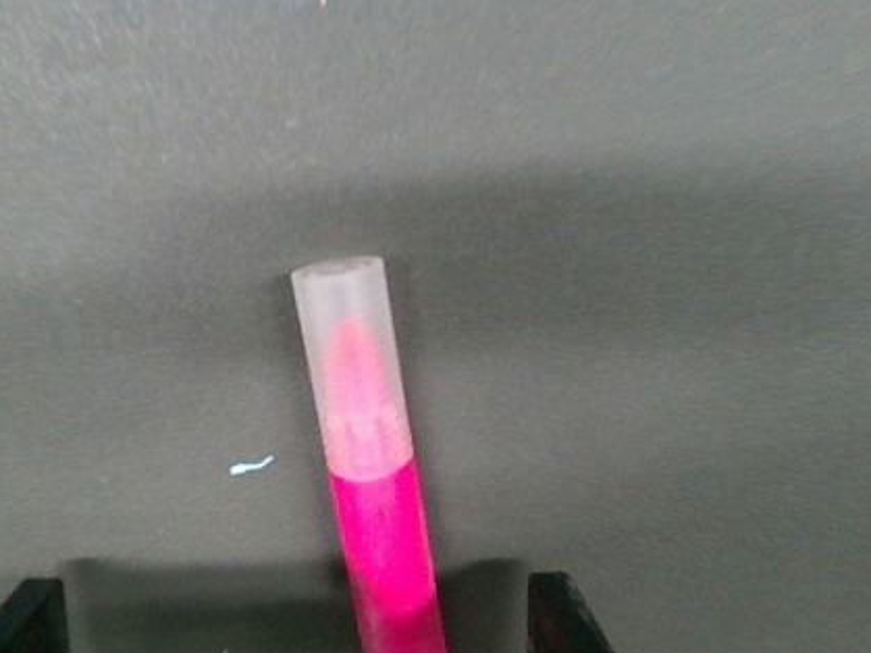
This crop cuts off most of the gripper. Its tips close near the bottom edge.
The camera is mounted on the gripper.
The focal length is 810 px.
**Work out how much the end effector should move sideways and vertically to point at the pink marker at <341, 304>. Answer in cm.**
0.9 cm to the right / 6.8 cm up

